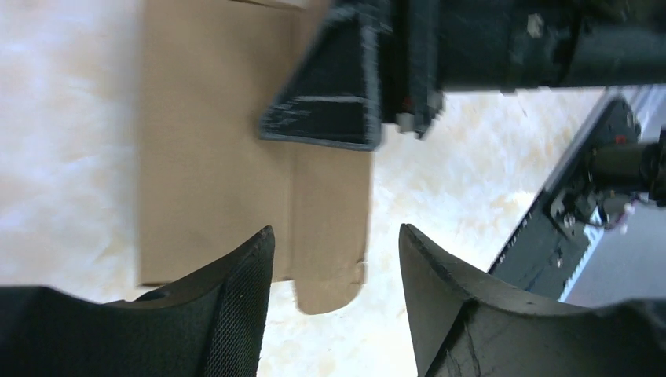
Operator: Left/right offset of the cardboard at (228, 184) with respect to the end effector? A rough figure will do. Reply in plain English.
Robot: It's 69 mm left.
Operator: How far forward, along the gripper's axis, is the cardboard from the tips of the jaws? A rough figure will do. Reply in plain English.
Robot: The cardboard: 57 mm.
